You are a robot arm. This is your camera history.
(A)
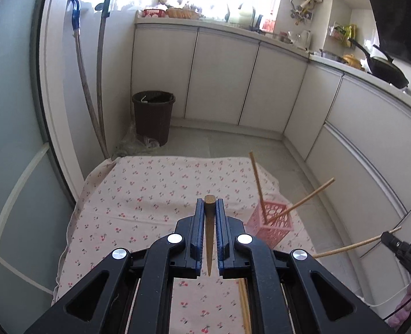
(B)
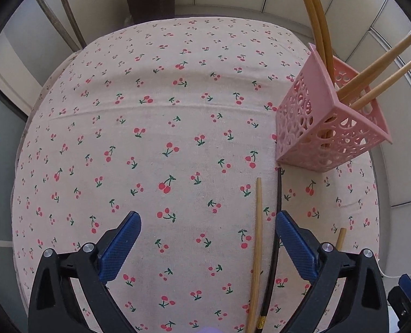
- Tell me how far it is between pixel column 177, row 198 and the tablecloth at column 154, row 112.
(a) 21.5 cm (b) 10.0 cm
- (b) 10.0 cm
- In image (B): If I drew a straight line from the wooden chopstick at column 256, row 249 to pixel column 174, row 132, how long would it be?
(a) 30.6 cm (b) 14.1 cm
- (b) 14.1 cm
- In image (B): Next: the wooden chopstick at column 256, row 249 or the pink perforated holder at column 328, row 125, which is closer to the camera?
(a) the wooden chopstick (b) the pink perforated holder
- (b) the pink perforated holder
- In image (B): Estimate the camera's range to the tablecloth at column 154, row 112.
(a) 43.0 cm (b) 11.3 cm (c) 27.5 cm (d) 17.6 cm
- (d) 17.6 cm
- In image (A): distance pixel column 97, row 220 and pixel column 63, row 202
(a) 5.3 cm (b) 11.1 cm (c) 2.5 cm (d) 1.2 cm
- (b) 11.1 cm
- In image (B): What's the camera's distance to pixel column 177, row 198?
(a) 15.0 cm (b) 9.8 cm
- (a) 15.0 cm
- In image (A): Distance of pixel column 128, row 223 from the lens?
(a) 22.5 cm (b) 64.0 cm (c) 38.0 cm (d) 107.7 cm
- (c) 38.0 cm
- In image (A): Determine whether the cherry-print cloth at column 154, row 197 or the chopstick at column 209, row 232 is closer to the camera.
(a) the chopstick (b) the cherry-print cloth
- (a) the chopstick
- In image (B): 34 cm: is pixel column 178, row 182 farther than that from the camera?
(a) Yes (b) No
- (b) No
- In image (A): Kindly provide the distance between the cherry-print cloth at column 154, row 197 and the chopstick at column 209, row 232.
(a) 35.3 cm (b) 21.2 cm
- (a) 35.3 cm
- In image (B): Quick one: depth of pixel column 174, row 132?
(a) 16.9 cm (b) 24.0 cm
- (a) 16.9 cm
